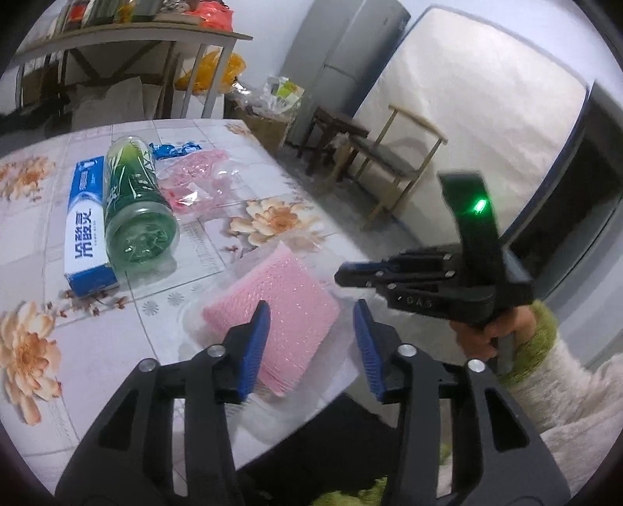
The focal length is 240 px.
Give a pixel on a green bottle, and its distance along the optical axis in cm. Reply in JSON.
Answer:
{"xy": [134, 202], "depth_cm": 14.6}

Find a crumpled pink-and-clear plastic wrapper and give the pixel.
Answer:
(194,179)

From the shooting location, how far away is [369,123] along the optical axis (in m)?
1.676

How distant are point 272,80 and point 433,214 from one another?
1.786 m

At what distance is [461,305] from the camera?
137 millimetres

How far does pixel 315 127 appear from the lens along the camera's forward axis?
158.0 cm

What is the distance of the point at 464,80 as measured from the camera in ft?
3.562

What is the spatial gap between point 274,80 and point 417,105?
49.85 inches

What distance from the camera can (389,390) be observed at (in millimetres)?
64

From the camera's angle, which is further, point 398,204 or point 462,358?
point 398,204

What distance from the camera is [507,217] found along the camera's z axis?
1.100 metres

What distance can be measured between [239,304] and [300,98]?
1812 millimetres

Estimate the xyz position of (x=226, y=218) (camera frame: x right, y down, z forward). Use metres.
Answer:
(-0.106, -0.037, 0.282)

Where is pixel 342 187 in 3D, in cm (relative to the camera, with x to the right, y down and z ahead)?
(21.8, -43.9, 168.2)

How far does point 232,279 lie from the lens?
8.84 inches

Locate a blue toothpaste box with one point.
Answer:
(85, 217)

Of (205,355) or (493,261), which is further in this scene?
(493,261)

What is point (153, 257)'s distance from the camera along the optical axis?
184mm

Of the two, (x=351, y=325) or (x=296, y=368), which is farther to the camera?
(x=351, y=325)

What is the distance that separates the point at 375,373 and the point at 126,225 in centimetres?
19.0
